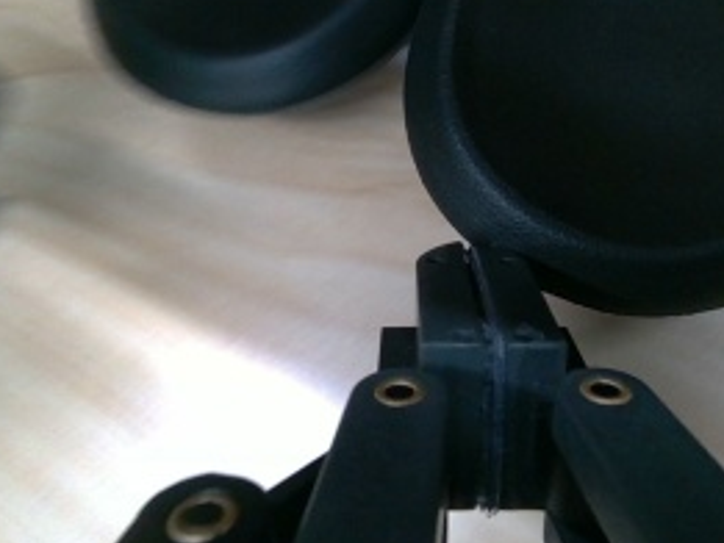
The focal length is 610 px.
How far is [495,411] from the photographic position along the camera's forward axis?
75 millimetres

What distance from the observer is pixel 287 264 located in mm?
151

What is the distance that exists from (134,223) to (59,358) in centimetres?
4.0

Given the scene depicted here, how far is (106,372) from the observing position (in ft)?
0.530

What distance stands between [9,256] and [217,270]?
0.210 ft

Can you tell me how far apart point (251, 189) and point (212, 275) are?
0.078 ft

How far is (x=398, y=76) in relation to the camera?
0.150m

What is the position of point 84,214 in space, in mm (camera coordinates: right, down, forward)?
(-75, -16, 171)

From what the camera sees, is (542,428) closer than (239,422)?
Yes

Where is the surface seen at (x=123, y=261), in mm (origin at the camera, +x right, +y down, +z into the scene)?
(-62, -3, 165)

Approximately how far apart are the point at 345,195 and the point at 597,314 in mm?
66

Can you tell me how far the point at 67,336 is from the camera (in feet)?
0.546

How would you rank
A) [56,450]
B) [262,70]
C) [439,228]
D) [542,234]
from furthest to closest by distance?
1. [56,450]
2. [439,228]
3. [262,70]
4. [542,234]

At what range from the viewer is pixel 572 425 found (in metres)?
0.064

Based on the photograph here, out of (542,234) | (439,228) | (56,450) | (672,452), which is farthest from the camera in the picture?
(56,450)

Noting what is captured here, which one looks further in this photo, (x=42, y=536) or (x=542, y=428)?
(x=42, y=536)

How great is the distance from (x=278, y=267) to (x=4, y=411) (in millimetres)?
84

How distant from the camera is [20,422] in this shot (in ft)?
0.546

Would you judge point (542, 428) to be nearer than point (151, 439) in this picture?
Yes

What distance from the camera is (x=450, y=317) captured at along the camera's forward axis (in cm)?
8.1

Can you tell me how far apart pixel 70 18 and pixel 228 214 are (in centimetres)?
8.3

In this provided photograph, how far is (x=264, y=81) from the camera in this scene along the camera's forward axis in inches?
4.72

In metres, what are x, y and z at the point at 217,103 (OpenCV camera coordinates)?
(-0.029, -0.034, 0.125)
